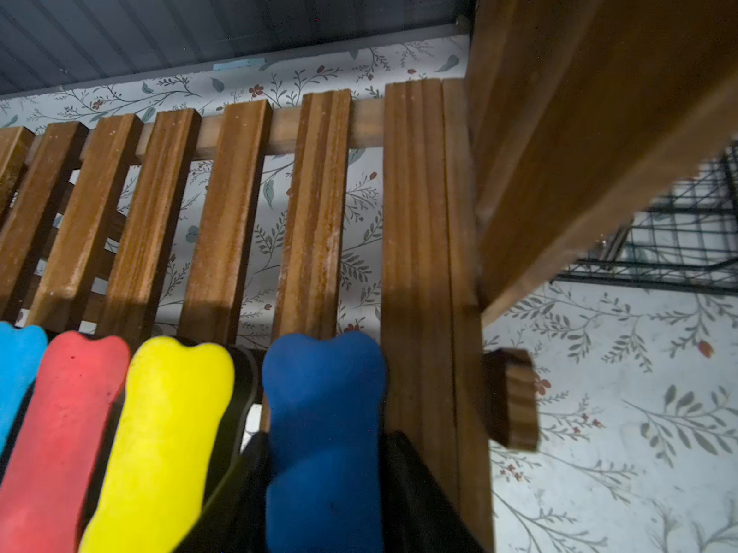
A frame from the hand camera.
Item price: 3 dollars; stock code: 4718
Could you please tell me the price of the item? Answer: 3 dollars
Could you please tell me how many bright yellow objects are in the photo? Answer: Just one
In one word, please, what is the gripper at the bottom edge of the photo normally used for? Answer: Grasping
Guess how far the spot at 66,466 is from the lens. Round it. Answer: About 0.09 meters
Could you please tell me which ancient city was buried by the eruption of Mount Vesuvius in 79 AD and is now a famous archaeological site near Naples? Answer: The city was Pompeii.
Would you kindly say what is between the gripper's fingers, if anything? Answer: A dark blue bone-shaped object
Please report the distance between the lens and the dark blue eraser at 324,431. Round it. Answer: About 0.09 meters
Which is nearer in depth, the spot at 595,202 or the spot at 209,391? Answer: The spot at 595,202
